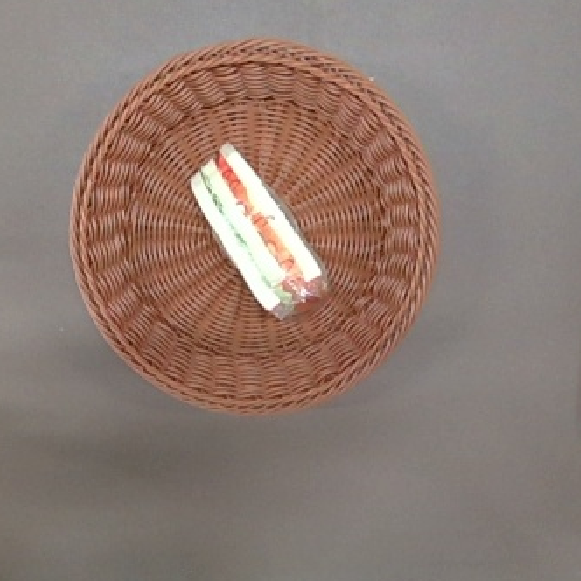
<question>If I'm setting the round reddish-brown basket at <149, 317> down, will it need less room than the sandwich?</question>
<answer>No</answer>
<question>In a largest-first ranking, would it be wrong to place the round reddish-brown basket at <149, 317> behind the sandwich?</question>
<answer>Yes</answer>
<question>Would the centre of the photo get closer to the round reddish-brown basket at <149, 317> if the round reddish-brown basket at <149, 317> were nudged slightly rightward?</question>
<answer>Yes</answer>
